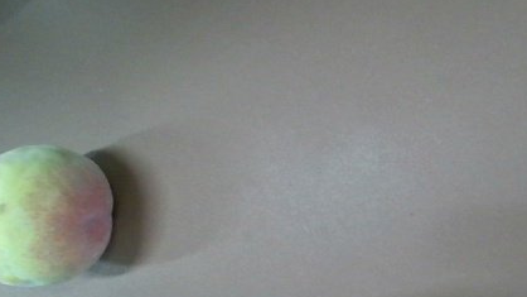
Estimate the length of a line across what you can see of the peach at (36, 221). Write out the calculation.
Real span ≈ 7.7 cm
Edges: (36, 145), (36, 284)
Span in pixels = 284 - 145 = 139 px
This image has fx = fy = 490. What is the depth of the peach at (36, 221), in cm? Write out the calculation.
Distance from the camera = focal length · real span / span in pixels = 490 · 7.7 / 139 = 27.1 cm
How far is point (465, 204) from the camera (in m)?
0.241
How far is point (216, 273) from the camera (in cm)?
28.9
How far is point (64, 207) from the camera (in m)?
0.260
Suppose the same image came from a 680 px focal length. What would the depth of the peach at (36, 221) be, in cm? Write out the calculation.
Distance from the camera = focal length · real span / span in pixels = 680 · 7.7 / 139 = 37.7 cm
